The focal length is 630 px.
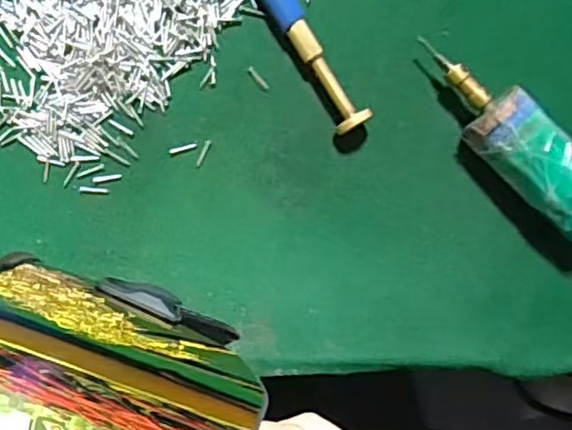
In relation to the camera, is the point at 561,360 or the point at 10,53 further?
the point at 561,360

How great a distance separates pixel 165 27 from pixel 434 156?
0.425ft

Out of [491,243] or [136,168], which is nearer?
[136,168]

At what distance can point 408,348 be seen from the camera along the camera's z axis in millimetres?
282

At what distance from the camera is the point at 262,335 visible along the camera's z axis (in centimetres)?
26.8

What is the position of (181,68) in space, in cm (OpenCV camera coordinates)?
(-4.5, -6.3, 26.9)

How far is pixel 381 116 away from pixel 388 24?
41 millimetres

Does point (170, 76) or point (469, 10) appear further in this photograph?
point (469, 10)

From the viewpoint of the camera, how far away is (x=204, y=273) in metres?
0.268

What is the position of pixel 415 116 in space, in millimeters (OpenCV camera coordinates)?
(55, -42, 290)

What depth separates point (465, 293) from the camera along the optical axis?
0.291 meters

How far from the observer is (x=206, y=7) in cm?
27.3

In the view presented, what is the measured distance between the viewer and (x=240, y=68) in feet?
0.907

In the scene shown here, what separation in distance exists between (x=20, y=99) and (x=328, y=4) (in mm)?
139

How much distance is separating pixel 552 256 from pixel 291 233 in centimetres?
11.5

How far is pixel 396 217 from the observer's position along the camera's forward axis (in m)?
0.287

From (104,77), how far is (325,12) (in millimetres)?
100

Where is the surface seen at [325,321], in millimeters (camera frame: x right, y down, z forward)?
(16, 46, 276)

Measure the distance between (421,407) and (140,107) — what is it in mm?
331

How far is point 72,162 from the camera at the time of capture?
258mm

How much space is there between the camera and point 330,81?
0.275 m
